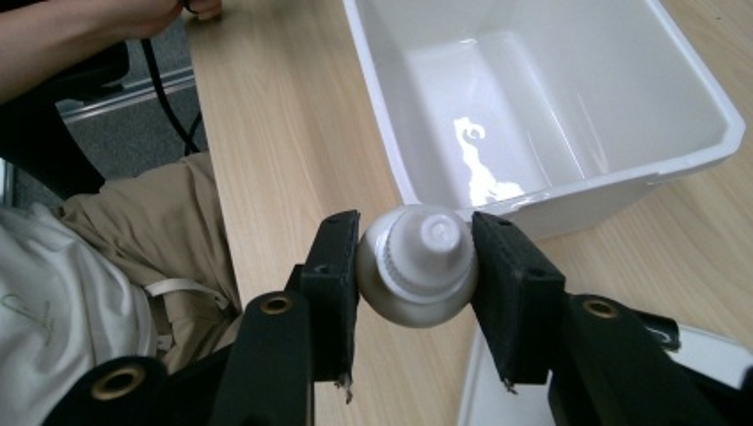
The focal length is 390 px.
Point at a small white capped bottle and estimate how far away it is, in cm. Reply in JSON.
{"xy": [416, 263], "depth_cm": 8.3}
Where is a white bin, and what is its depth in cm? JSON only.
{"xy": [702, 87], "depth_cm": 20.7}
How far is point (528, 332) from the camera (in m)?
0.074
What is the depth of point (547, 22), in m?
0.334
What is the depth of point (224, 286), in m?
0.427
